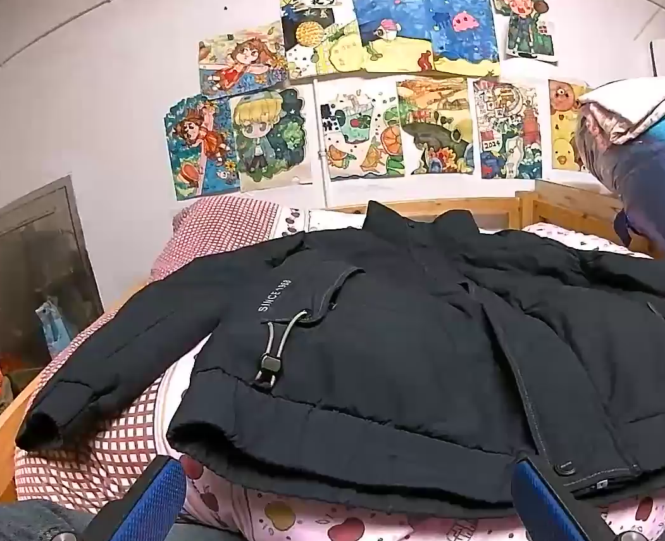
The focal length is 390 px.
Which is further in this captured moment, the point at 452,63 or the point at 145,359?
the point at 452,63

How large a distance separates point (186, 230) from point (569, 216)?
1055 mm

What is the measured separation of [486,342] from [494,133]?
1239mm

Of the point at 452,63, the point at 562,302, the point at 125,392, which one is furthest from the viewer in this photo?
the point at 452,63

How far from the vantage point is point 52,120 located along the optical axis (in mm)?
1252

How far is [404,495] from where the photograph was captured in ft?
0.554

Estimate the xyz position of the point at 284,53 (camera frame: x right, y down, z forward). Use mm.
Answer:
(-170, -768, 1210)

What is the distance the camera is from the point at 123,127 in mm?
1280

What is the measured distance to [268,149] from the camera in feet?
4.318

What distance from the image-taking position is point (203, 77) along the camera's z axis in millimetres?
1236

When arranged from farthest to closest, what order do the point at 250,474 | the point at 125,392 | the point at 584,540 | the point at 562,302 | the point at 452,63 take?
the point at 452,63 → the point at 562,302 → the point at 125,392 → the point at 250,474 → the point at 584,540

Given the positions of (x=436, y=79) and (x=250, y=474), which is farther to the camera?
(x=436, y=79)

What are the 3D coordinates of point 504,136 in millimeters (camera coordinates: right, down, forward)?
(615, -519, 1285)

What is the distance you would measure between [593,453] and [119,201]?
1.599 metres

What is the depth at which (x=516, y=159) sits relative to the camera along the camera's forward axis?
4.291 ft

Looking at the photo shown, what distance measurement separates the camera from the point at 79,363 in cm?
25.2

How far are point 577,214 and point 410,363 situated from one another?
3.453 ft

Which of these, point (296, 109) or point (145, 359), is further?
point (296, 109)

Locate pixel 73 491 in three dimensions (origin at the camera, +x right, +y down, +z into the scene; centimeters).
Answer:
(-21.3, 16.2, 22.4)

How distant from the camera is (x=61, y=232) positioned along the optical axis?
1396 mm

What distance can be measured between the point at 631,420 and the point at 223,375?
0.255m

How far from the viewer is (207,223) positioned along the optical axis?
29.13 inches

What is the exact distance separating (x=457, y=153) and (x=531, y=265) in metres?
0.863
